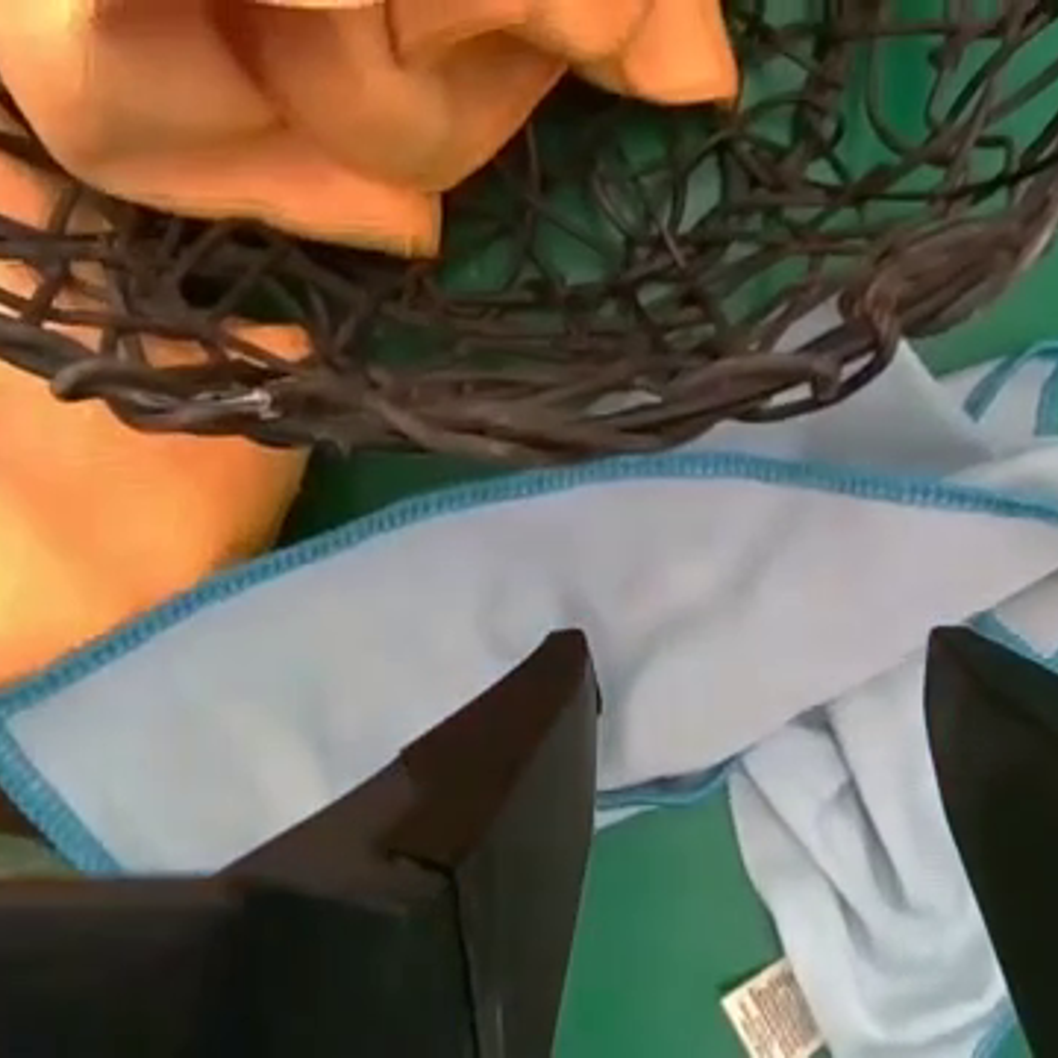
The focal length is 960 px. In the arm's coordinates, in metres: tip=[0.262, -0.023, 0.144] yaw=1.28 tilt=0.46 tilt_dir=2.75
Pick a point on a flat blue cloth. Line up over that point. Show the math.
Flat blue cloth: at (697, 601)
Going straight down, the gripper lands at: (685, 652)
Error right in the image ~ 0.003 m
Error up in the image ~ 0.012 m
Image right, in the arm's axes = (cos(yaw), sin(yaw)) = (cos(1.28), sin(1.28)) = (0.287, 0.958)
Image up, in the arm's axes = (-sin(yaw), cos(yaw)) = (-0.958, 0.287)
Move = error right * image right + error up * image up = 0.003 * (0.287, 0.958) + 0.012 * (-0.958, 0.287) = (-0.011, 0.006) m
Goal = tip + move = (0.262, -0.023) + (-0.011, 0.006) = (0.251, -0.017) m
Length of the move = sqrt((-0.011)**2 + 0.006**2) = 0.013 m
Lined up before moving (within 0.02 m)? 0.013 < 0.02, so yes
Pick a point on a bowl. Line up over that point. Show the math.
Bowl: at (495, 280)
Going straight down, the gripper lands at: (685, 652)
Error right in the image ~ -0.050 m
Error up in the image ~ 0.098 m
Image right, in the arm's axes = (cos(yaw), sin(yaw)) = (cos(1.28), sin(1.28)) = (0.287, 0.958)
Image up, in the arm's axes = (-sin(yaw), cos(yaw)) = (-0.958, 0.287)
Move = error right * image right + error up * image up = -0.050 * (0.287, 0.958) + 0.098 * (-0.958, 0.287) = (-0.108, -0.020) m
Goal = tip + move = (0.262, -0.023) + (-0.108, -0.020) = (0.154, -0.043) m
Length of the move = sqrt((-0.108)**2 + (-0.020)**2) = 0.110 m
Lined up before moving (within 0.02 m)? 0.110 >= 0.02, so no
